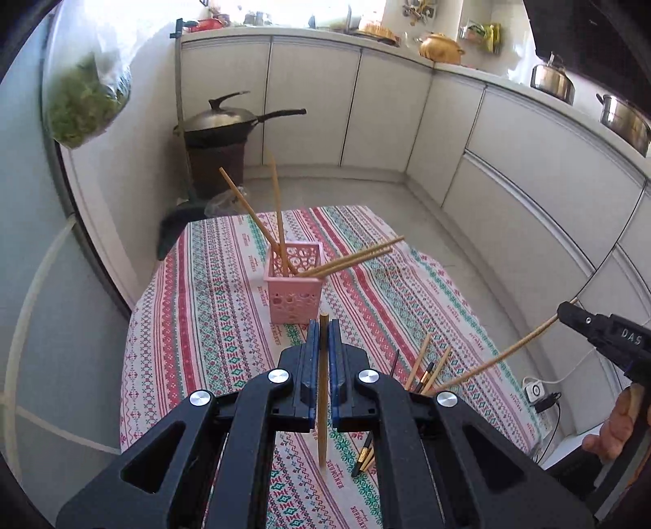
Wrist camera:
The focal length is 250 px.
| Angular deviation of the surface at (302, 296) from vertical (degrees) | 3 |
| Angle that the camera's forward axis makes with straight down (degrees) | 46 |
